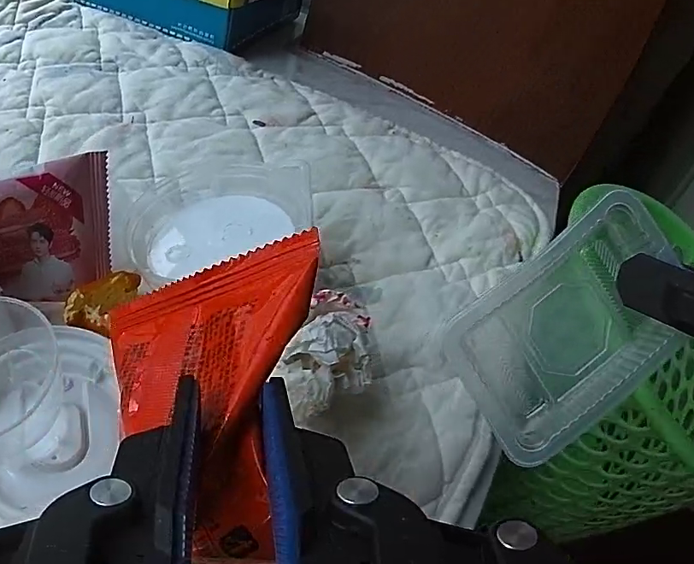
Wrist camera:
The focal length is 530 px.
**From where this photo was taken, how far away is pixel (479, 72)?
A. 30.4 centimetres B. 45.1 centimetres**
B. 45.1 centimetres

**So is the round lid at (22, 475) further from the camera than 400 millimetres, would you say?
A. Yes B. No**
B. No

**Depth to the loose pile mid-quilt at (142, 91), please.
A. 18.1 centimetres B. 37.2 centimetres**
B. 37.2 centimetres

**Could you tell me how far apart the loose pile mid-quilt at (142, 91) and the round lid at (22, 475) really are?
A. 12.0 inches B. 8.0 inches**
A. 12.0 inches

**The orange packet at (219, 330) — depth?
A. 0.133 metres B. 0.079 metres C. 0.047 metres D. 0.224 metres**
A. 0.133 metres

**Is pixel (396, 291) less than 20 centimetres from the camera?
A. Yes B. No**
B. No

